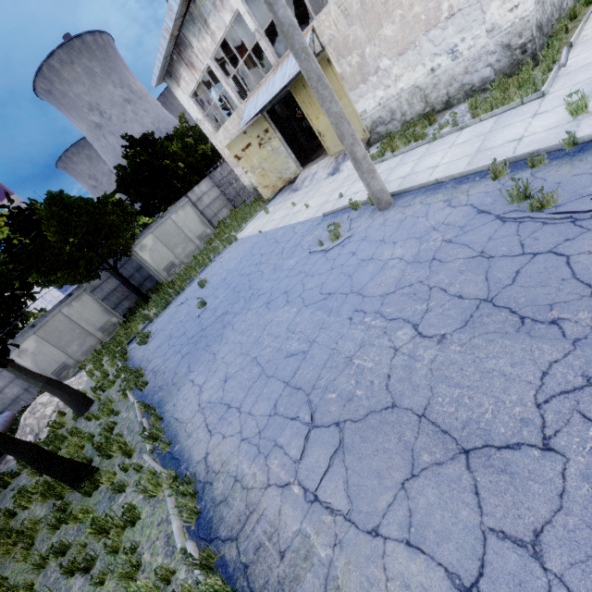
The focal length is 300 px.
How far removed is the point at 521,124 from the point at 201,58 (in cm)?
1707

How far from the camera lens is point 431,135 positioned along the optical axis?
10398 mm

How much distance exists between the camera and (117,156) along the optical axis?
79375mm

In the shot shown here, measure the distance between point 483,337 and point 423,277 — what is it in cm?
178

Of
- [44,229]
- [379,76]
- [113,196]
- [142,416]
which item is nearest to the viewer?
[142,416]

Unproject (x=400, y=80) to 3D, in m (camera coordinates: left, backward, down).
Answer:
(-4.08, -11.62, -8.44)

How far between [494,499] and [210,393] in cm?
580

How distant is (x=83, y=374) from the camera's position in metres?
16.1

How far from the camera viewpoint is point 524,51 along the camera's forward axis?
9.03 m

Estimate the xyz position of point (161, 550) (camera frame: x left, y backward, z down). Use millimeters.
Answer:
(2080, -4574, 3938)

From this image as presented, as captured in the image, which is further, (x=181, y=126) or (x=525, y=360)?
(x=181, y=126)

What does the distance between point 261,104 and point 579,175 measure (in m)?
14.0

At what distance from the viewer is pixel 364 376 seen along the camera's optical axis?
459 cm

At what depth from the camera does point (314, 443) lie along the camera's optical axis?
4238 millimetres

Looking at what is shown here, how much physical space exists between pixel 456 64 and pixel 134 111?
90.7 m

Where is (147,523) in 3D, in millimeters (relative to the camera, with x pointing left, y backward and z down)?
(2606, -5195, 3986)

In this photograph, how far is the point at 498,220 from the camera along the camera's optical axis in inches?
208

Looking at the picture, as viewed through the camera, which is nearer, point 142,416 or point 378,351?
point 378,351

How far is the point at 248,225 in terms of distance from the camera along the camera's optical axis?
19016 mm

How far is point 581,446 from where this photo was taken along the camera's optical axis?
260 cm

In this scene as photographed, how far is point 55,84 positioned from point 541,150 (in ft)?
336

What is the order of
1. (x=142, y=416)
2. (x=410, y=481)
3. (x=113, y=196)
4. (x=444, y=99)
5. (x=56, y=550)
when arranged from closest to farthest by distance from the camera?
(x=410, y=481) → (x=56, y=550) → (x=142, y=416) → (x=444, y=99) → (x=113, y=196)

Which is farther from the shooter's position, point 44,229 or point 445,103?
point 44,229
